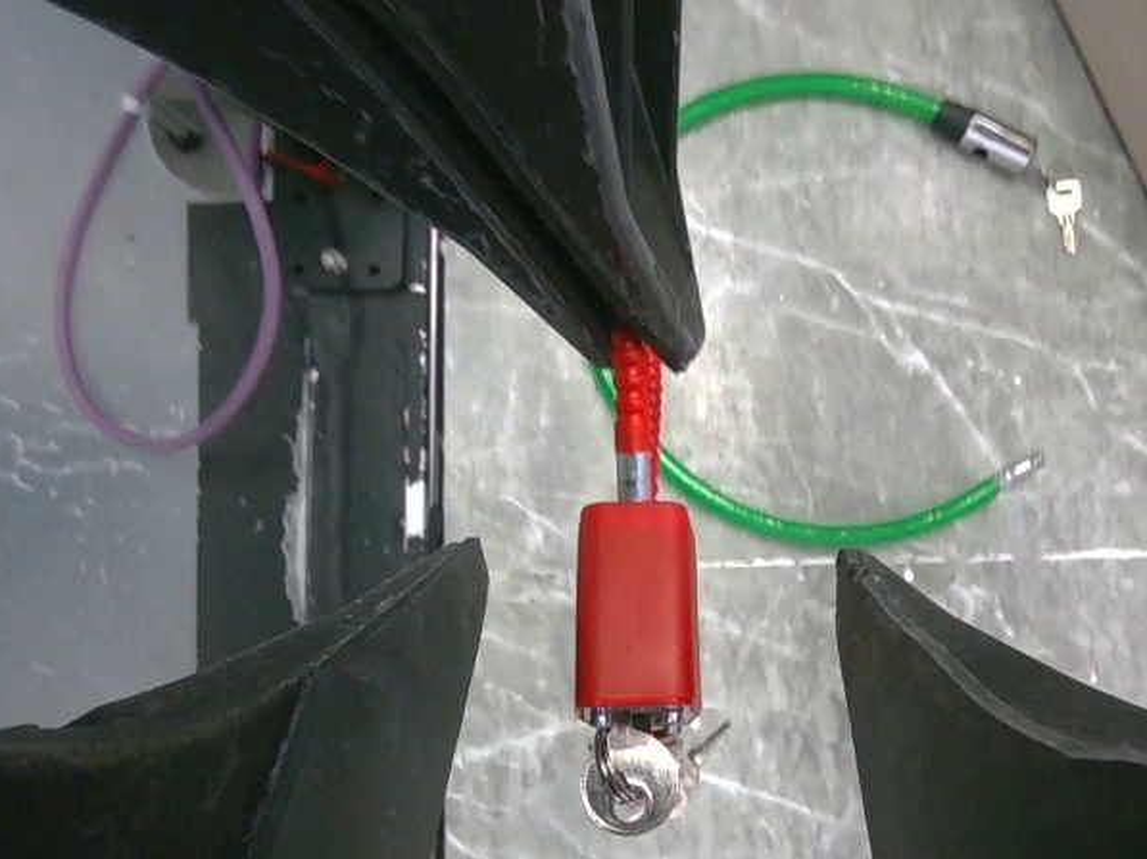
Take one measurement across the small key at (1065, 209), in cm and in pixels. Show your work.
True size ≈ 4.1 cm
Edge pixels: (1065, 179), (1065, 250)
Apparent size = 250 − 179 = 71 px
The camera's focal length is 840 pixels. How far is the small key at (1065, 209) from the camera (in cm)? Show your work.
Depth = focal length × true size / apparent size = 840 × 4.1 / 71 = 48.5 cm
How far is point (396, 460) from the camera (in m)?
0.449
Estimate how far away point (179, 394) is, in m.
0.440
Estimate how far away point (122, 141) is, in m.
0.443
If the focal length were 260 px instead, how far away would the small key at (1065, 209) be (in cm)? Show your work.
Depth = focal length × true size / apparent size = 260 × 4.1 / 71 = 15.0 cm
